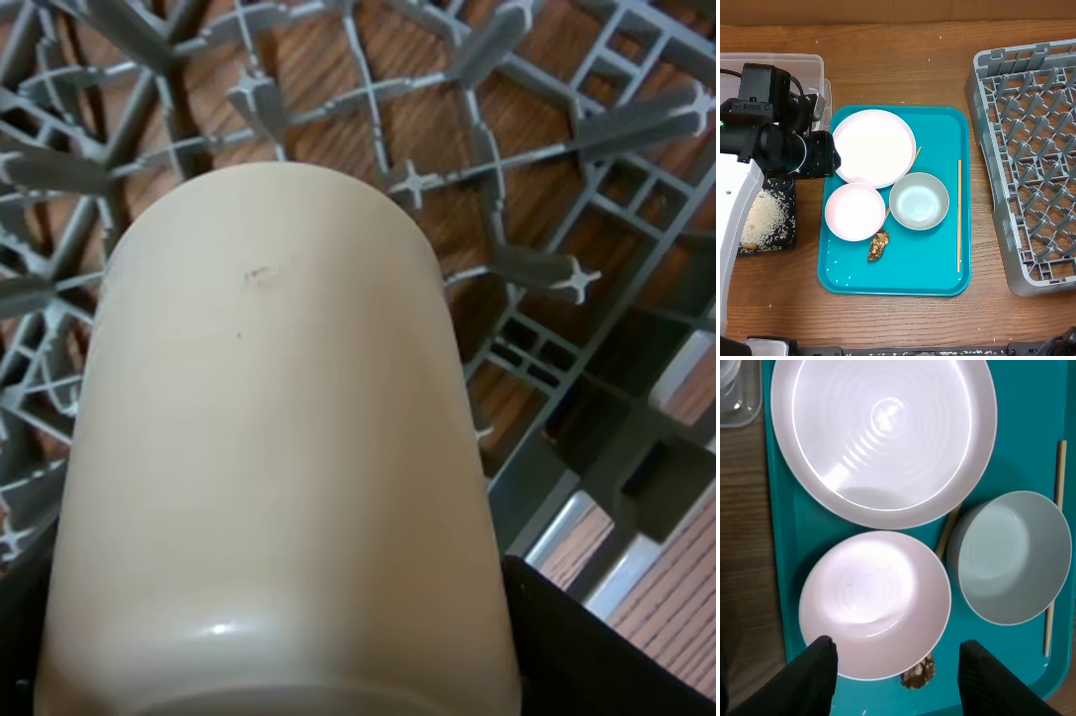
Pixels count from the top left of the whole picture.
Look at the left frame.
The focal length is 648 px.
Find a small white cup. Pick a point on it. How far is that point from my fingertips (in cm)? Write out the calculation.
Where the fingertips would meet: at (271, 591), depth ≈ 9.5 cm
Small white cup: at (270, 417), depth ≈ 8.3 cm
Ahead = object depth - fingertip depth = 8.3 - 9.5 = -1.2 cm
Right of the fingertips ≈ 0.0 cm
Down from the fingertips ≈ -2.7 cm
Distance = sqrt(ahead^2 + right^2 + down^2) = sqrt((-1.2)^2 + 0.0^2 + (-2.7)^2) = 3.0 cm
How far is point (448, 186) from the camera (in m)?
0.26
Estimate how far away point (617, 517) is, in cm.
19.0
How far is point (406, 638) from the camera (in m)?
0.07
